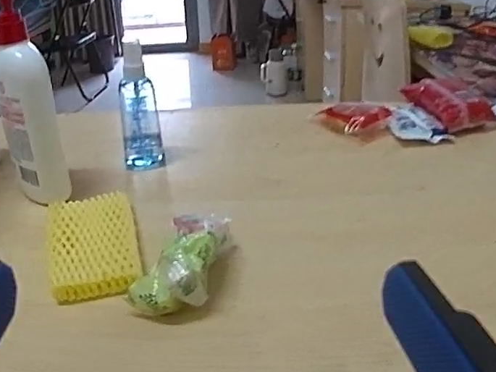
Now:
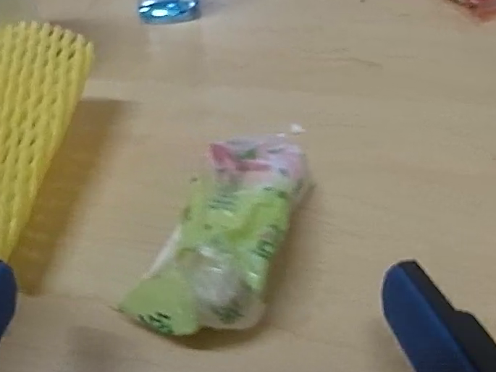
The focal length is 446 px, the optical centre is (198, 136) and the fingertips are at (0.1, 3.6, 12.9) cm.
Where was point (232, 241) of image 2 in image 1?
[185, 252]
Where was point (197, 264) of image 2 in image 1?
[168, 263]
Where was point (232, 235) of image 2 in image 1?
[185, 250]
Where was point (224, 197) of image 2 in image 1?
[180, 238]
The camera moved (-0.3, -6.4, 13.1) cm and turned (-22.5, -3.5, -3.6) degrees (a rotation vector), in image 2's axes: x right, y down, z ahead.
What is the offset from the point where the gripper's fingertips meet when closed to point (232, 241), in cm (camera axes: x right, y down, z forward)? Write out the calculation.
In image 1: (185, 252)
Lens distortion: small
Without the rotation = (185, 252) rotated by (22.5, 3.5, 3.6) degrees = (211, 74)
Shift in y = 74 - 241 = -167 px
Pixels from centre = 74 - 136 = -62 px
Depth = (focal length * move down - pixels from centre * move ahead) / shift = (446 * (-6.4) - (-62) * 13.1) / (-167) = (-2854.4 - (-812.2)) / (-167) = -2042.2 / (-167) = 12.2 cm
Right of the camera = (x - centre x) * depth / focal length = (232 - 198) * 12.2 / 446 = 0.9 cm
Down from the camera = (y - centre y) * depth / focal length = (241 - 136) * 12.2 / 446 = 2.9 cm
Offset = (right, down, depth) - fingertips = (0.9, 2.9, 12.2) - (0.1, 3.6, 12.9) = (0.8, -0.7, -0.7) cm
Between the fingers? yes
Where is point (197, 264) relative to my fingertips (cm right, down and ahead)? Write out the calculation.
In image 1: (168, 263)
Lens distortion: small
Without the rotation = (168, 263) rotated by (22.5, 3.5, 3.6) degrees = (194, 83)
Shift in y = 83 - 264 = -181 px
Pixels from centre = 83 - 136 = -53 px
Depth = (focal length * move down - pixels from centre * move ahead) / shift = (446 * (-6.4) - (-53) * 13.1) / (-181) = (-2854.4 - (-694.3)) / (-181) = -2160.1 / (-181) = 11.9 cm
Right of the camera = (x - centre x) * depth / focal length = (197 - 198) * 11.9 / 446 = 0.0 cm
Down from the camera = (y - centre y) * depth / focal length = (264 - 136) * 11.9 / 446 = 3.4 cm
Offset = (right, down, depth) - fingertips = (0.0, 3.4, 11.9) - (0.1, 3.6, 12.9) = (-0.1, -0.2, -1.0) cm
Between the fingers? yes
